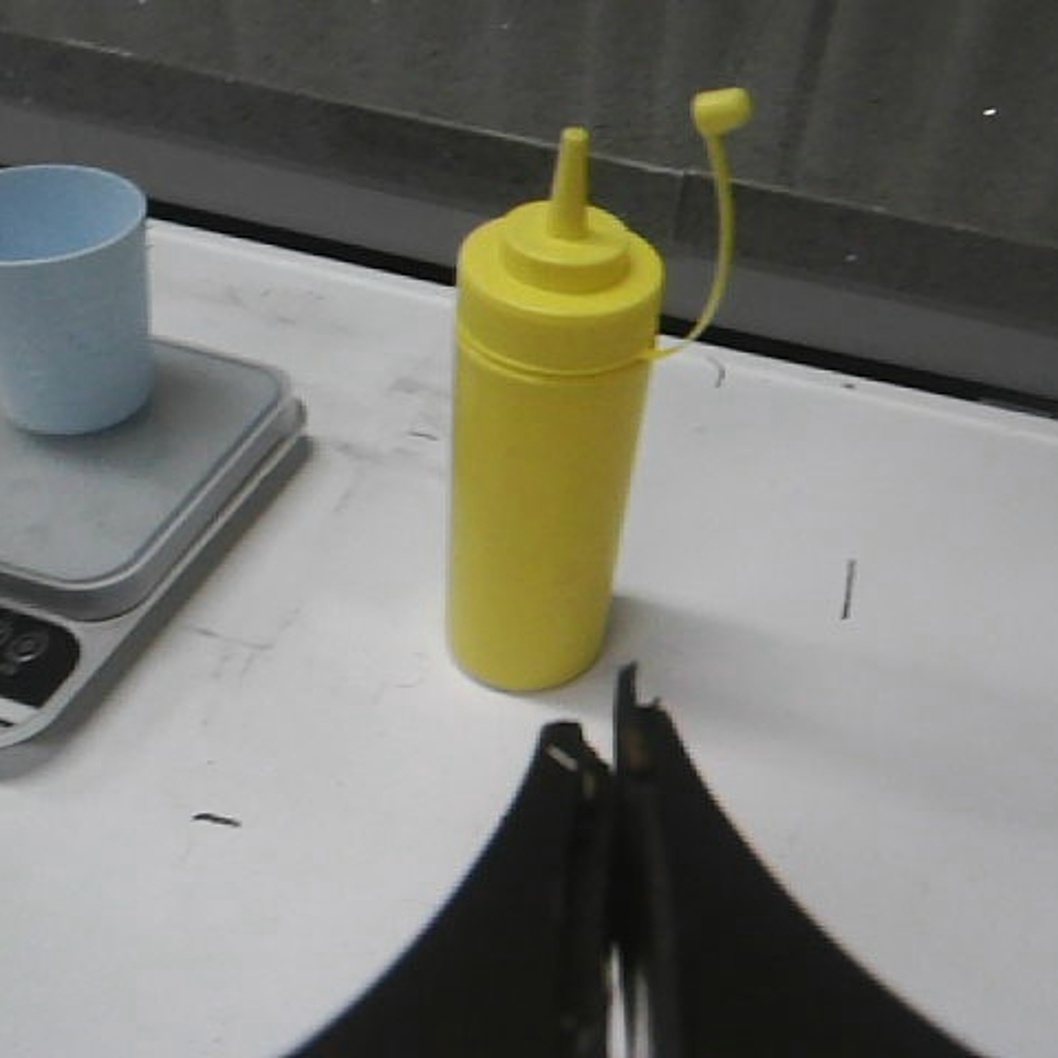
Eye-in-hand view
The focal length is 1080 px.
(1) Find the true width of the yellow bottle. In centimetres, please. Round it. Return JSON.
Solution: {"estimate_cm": 6}
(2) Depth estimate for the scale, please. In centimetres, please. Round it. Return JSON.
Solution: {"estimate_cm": 39}
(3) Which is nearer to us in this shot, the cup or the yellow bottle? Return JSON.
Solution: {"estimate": "yellow bottle"}
